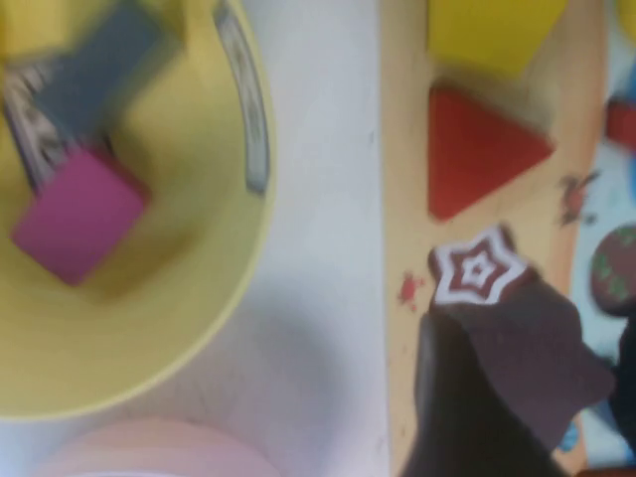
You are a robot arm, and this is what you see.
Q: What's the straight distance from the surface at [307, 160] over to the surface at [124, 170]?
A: 5.3cm
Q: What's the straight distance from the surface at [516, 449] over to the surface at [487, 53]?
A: 12.9cm
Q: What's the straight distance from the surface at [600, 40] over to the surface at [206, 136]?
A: 11.6cm
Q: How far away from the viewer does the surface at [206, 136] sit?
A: 17.1cm
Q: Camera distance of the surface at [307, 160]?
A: 18.1cm
